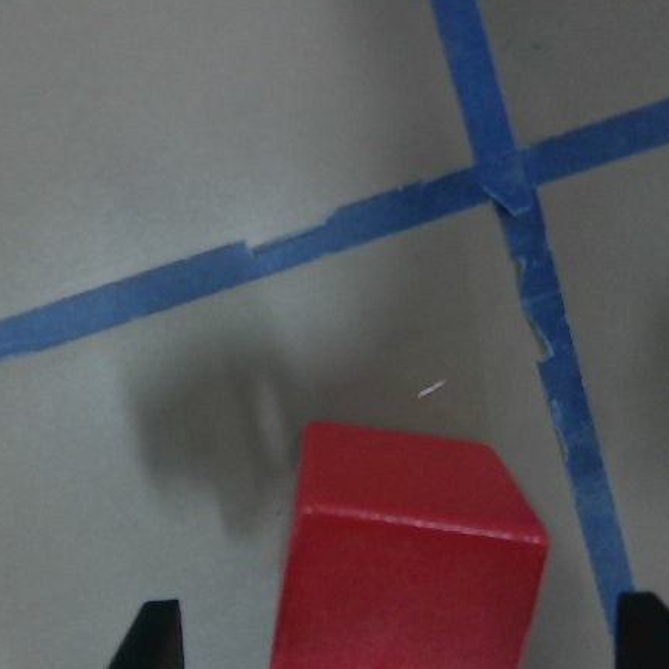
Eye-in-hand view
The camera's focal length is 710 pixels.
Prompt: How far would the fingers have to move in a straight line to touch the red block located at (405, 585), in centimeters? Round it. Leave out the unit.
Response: 3

